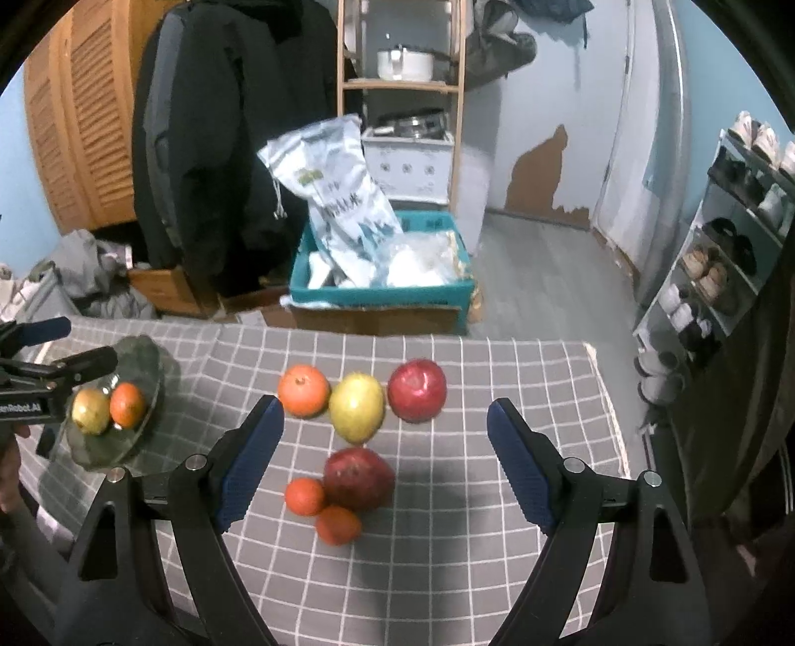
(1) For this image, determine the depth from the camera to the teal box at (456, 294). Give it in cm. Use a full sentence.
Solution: The teal box at (456, 294) is at a depth of 56.1 centimetres.
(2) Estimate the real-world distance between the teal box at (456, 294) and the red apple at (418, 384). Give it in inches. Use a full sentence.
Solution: In the real scene, the teal box at (456, 294) and the red apple at (418, 384) are separated by 10.9 inches, point to point.
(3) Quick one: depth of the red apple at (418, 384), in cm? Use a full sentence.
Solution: The depth of the red apple at (418, 384) is 33.2 centimetres.
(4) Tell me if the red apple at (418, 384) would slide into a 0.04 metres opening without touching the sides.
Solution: no
